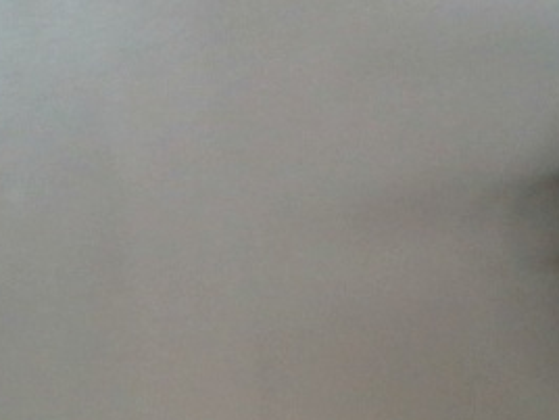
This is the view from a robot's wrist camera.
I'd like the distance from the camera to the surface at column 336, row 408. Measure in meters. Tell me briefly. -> The z-distance from the camera to the surface at column 336, row 408 is 0.573 meters.
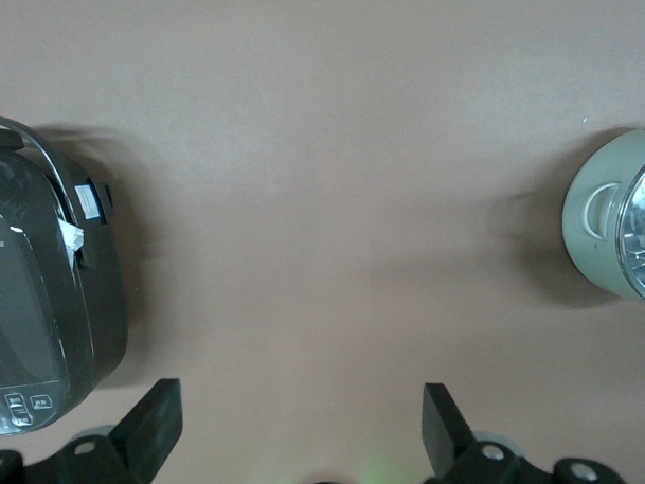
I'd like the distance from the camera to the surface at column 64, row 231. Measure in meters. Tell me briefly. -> The z-distance from the camera to the surface at column 64, row 231 is 0.474 meters.
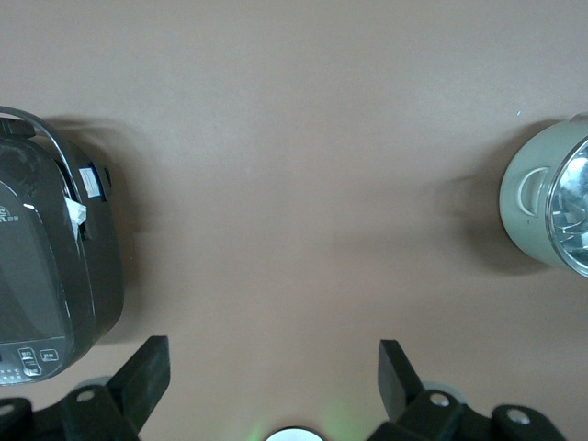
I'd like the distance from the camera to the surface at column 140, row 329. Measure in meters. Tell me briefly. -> The z-distance from the camera to the surface at column 140, row 329 is 0.677 meters.
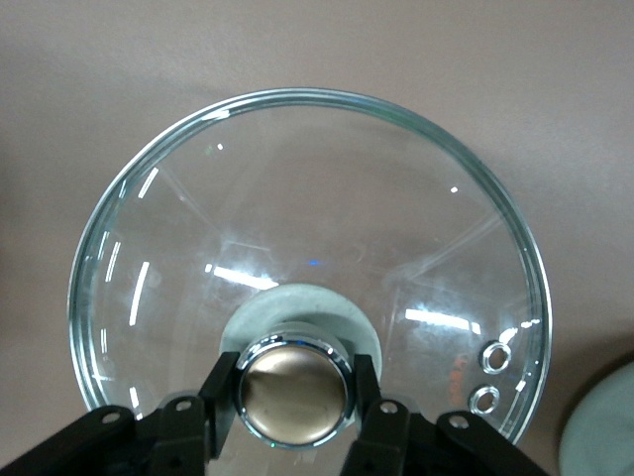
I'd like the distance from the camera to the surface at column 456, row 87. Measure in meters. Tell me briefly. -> The z-distance from the camera to the surface at column 456, row 87 is 0.319 meters.
